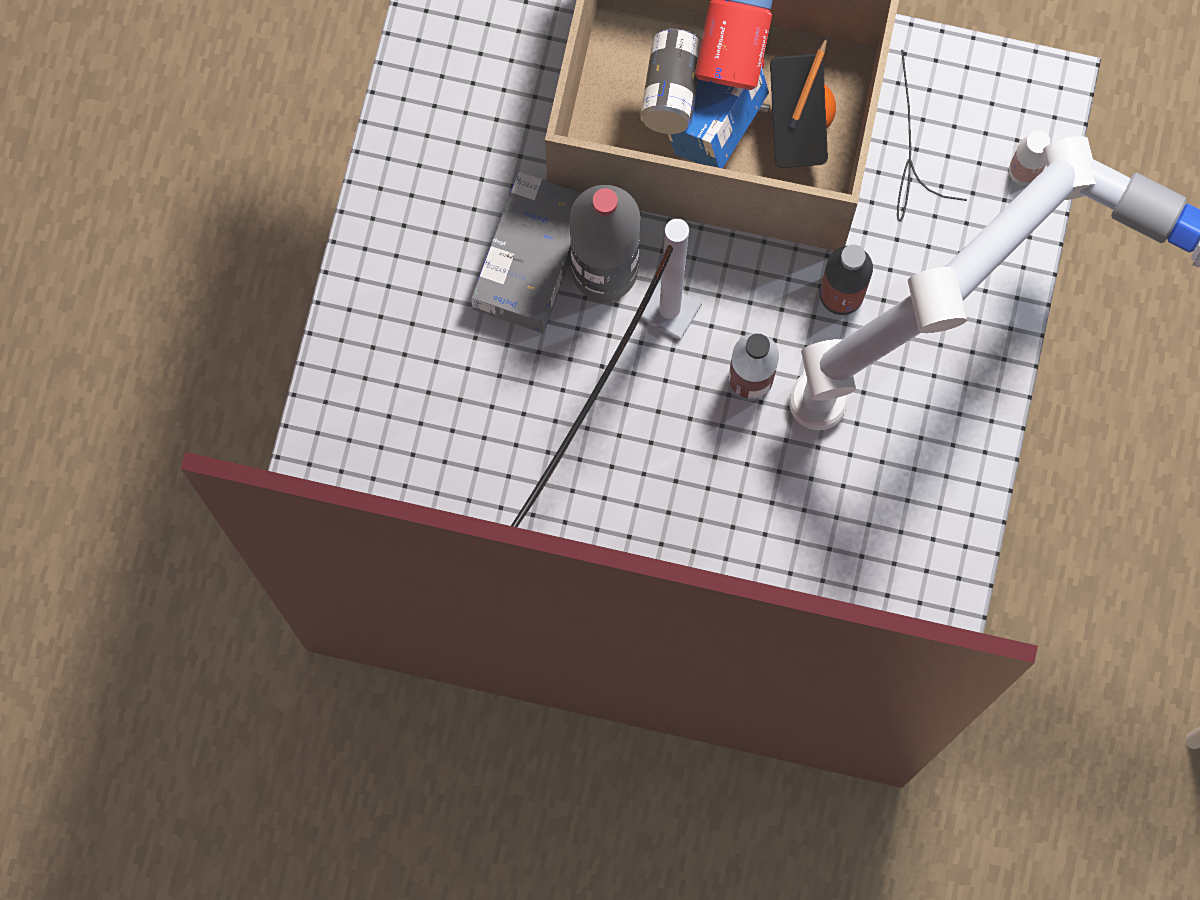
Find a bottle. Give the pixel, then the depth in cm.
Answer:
[604, 242], 359.1 cm

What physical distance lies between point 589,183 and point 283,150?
116.1cm

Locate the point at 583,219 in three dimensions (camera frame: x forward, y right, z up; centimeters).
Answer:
(358.3, -2.0, 28.4)

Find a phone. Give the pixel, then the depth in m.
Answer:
[811,119], 3.794 m

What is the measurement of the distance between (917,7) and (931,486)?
1351 millimetres

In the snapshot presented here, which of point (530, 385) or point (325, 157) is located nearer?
point (530, 385)

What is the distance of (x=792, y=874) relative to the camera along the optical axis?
4570mm

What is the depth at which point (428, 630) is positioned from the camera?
4.075m

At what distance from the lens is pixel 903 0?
4.875 metres

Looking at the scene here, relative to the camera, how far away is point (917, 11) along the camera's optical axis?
4871mm

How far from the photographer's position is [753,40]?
3.658m

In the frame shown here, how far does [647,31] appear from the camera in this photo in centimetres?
390.8

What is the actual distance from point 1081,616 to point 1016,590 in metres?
0.111

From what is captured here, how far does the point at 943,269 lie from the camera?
336.2cm

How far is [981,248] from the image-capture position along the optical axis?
11.217 ft

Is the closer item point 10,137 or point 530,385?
point 530,385

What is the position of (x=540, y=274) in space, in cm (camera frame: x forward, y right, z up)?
(377.8, -7.7, 22.8)

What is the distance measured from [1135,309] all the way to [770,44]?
112.1 centimetres
